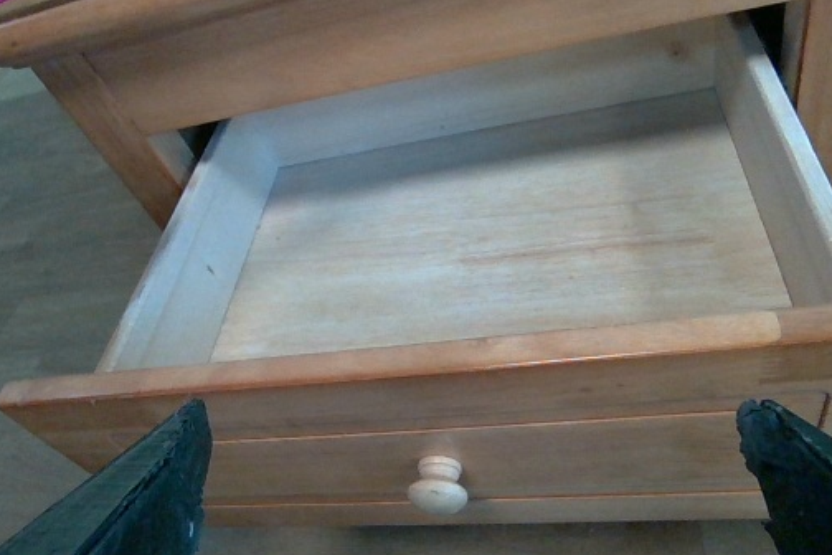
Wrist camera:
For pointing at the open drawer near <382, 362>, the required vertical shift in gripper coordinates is down.
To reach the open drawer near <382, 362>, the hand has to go left.
